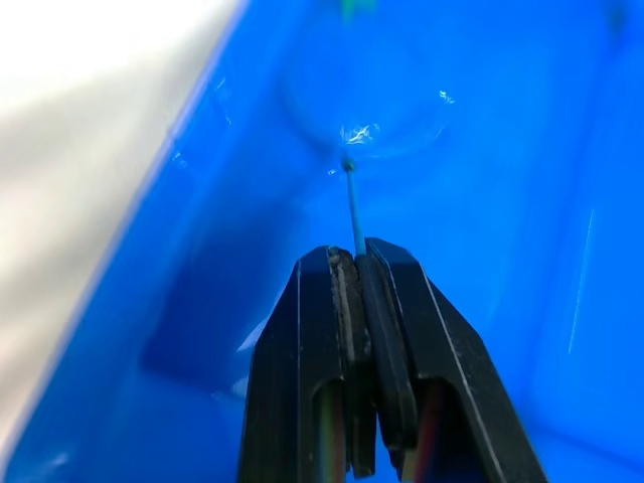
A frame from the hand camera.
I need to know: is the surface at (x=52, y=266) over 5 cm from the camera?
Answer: Yes.
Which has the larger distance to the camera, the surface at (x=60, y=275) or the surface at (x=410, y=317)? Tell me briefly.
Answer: The farther one is the surface at (x=60, y=275).
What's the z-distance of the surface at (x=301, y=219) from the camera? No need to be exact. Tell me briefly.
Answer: 14 cm, roughly.
